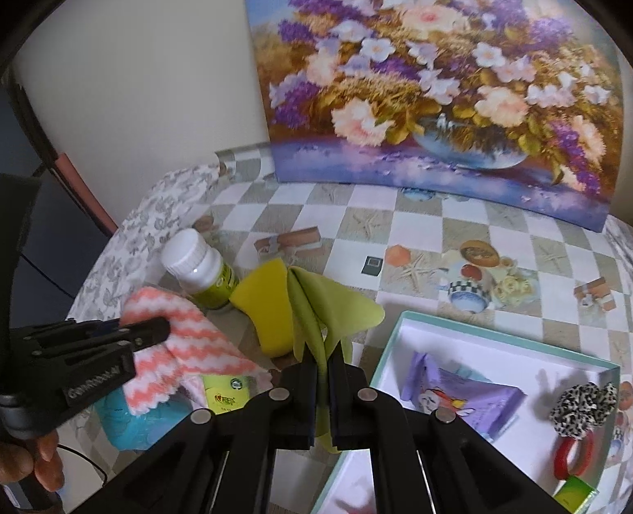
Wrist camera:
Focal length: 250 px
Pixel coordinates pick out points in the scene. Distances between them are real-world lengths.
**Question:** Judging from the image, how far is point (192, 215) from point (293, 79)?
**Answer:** 30.9cm

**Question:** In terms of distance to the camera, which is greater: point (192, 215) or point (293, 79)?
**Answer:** Point (192, 215)

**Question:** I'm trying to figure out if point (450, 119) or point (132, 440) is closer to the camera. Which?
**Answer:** Point (132, 440)

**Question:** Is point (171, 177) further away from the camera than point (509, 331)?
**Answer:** Yes

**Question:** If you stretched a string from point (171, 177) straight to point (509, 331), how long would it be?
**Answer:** 80.6cm

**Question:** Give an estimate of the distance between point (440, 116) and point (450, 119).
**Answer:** 1.3cm

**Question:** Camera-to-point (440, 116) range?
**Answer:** 26.5cm

